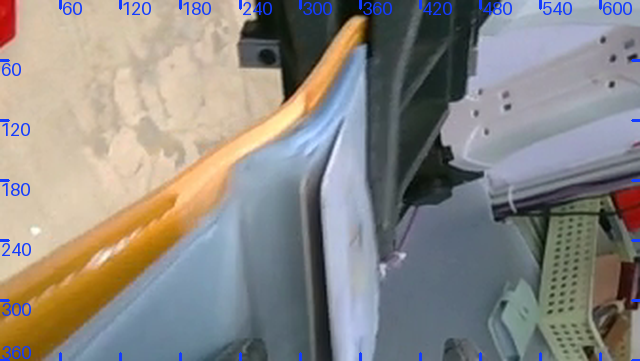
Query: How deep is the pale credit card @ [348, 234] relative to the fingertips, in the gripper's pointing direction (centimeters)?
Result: 2.2 centimeters
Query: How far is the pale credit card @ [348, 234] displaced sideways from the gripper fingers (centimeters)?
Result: 0.2 centimeters to the left
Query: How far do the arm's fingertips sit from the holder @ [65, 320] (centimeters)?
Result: 6.4 centimeters
